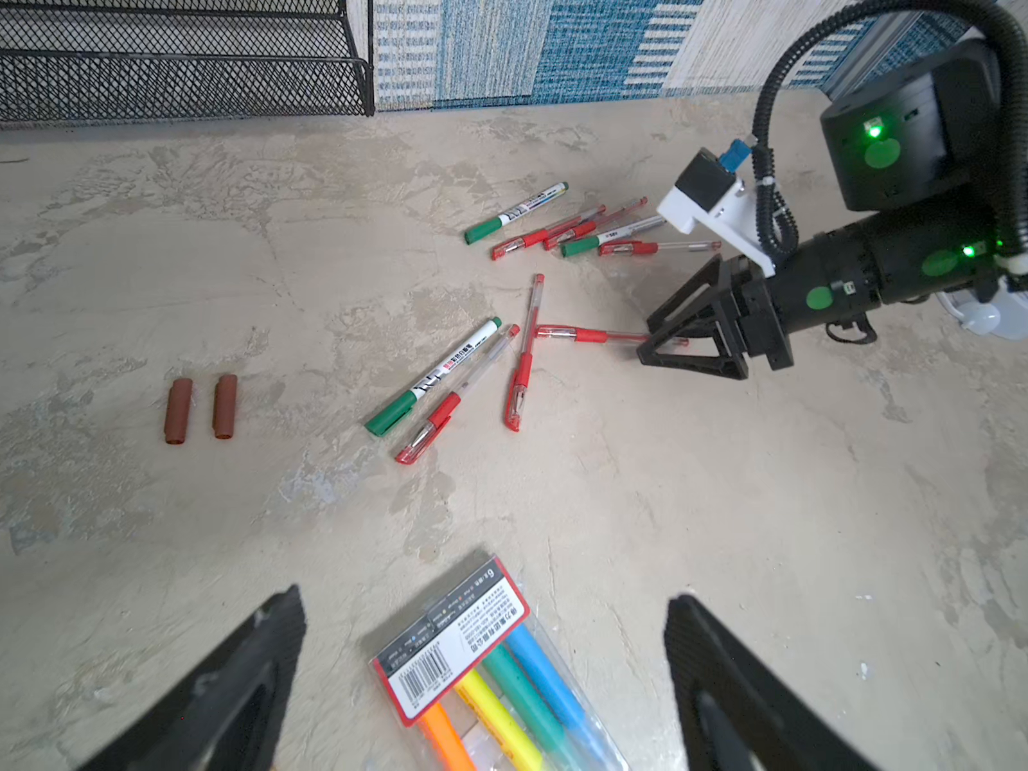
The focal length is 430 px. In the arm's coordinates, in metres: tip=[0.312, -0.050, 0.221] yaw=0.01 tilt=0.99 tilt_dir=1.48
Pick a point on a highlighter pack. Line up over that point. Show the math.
Highlighter pack: at (458, 640)
Where the gripper would land: (427, 629)
Gap right in the image ≈ 0.018 m
Gap up in the image ≈ -0.006 m
Image right, in the arm's axes = (cos(yaw), sin(yaw)) = (cos(0.01), sin(0.01)) = (1.000, 0.010)
Image up, in the arm's axes = (-sin(yaw), cos(yaw)) = (-0.010, 1.000)
Move = gap right × image right + gap up × image up = 0.018 × (1.000, 0.010) + (-0.006) × (-0.010, 1.000) = (0.018, -0.006) m
Target = tip + move = (0.312, -0.050) + (0.018, -0.006) = (0.330, -0.056) m
Length of the move = √(0.018² + (-0.006)²) = 0.019 m
Lined up before moving (within 0.02 m)? 0.019 < 0.02, so yes
